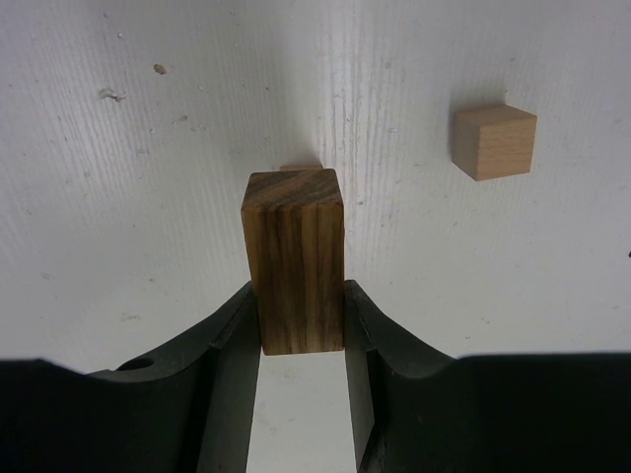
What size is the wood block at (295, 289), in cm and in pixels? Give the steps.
Actual span: about 6.4 cm
Opposite edges: (290, 172), (298, 353)
Span in the image = sqrt((298 - 290)^2 + (353 - 172)^2) = 181 px
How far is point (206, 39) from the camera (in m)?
0.182
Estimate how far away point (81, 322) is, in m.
0.253
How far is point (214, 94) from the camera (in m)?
0.194
